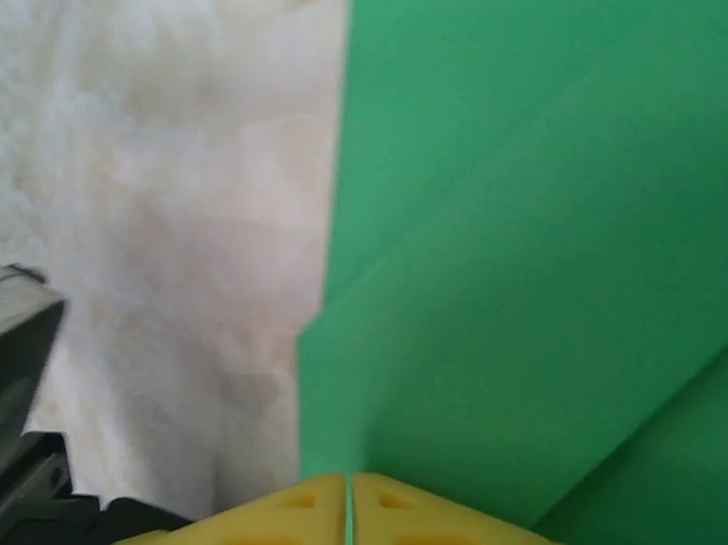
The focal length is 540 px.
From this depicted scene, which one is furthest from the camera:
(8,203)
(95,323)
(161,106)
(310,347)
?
(8,203)

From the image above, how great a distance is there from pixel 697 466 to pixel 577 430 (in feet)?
0.04

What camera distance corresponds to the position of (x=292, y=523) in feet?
0.23

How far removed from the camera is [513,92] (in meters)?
0.07

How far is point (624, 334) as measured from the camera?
0.07m

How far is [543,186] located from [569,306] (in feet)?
0.05

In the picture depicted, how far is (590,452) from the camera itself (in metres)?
0.07

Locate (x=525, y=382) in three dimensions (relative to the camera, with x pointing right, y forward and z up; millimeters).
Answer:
(22, 74, -15)

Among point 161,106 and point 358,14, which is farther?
point 161,106

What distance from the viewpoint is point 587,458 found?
70 millimetres

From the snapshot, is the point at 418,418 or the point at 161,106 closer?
the point at 418,418

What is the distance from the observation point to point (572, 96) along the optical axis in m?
0.07

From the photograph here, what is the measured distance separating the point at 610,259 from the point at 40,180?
0.23 m

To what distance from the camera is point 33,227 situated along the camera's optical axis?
9.21 inches

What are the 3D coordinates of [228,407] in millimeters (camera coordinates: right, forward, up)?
(-36, 141, -36)

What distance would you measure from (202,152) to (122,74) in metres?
0.05

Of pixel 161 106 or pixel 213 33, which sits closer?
pixel 213 33

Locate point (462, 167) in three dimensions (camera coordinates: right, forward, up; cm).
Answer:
(1.4, 8.0, 1.5)

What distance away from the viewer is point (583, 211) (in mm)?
66

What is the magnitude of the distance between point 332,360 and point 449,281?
0.107 ft

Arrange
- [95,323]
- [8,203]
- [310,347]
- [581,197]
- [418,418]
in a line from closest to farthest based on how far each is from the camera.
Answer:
[581,197], [418,418], [310,347], [95,323], [8,203]

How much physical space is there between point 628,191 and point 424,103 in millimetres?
35

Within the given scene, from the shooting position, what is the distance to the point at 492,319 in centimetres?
7.7
